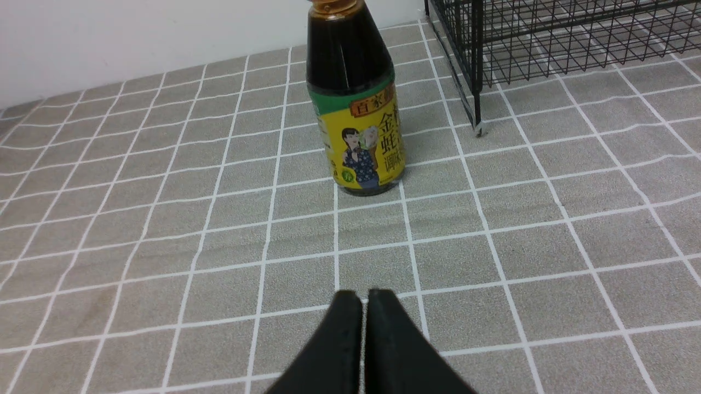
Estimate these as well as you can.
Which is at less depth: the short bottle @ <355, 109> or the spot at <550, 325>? The spot at <550, 325>
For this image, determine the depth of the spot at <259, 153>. 41.4 cm
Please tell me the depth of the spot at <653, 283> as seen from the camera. 26.2 cm
